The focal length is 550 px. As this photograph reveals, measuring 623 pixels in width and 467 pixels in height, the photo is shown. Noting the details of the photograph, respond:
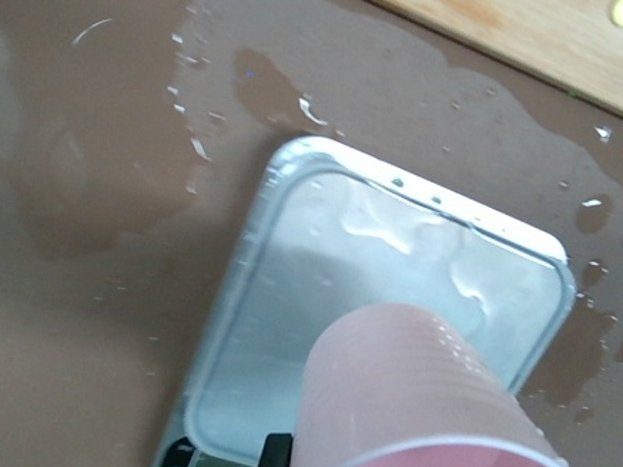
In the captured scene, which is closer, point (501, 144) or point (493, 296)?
point (493, 296)

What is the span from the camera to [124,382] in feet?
0.901

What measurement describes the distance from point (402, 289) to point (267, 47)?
11.5cm

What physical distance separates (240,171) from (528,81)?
0.133 m

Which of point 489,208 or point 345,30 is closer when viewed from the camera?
point 345,30

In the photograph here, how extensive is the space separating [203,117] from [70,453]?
18.8 centimetres

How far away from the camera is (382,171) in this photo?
0.758 feet

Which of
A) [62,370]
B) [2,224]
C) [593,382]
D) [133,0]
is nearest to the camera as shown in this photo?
[133,0]

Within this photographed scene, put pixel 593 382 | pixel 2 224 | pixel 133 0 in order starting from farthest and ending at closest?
pixel 593 382 → pixel 2 224 → pixel 133 0

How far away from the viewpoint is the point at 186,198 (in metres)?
0.250

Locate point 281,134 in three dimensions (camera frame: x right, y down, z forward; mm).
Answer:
(-13, -43, 245)

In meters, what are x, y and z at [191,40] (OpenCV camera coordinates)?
(-0.048, -0.077, 0.231)

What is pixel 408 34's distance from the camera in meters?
0.237

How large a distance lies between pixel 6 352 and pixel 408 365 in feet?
0.694

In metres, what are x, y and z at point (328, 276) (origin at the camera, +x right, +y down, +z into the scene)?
(0.007, 0.018, 0.226)

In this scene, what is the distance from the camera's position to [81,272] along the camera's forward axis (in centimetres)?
25.6

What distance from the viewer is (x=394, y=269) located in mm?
226

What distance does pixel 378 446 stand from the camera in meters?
0.110

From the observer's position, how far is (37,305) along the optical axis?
25.9 centimetres

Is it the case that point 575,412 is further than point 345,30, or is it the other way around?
point 575,412

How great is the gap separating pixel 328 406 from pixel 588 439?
0.248 meters

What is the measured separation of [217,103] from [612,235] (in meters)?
0.202

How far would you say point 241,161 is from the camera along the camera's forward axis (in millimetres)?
247
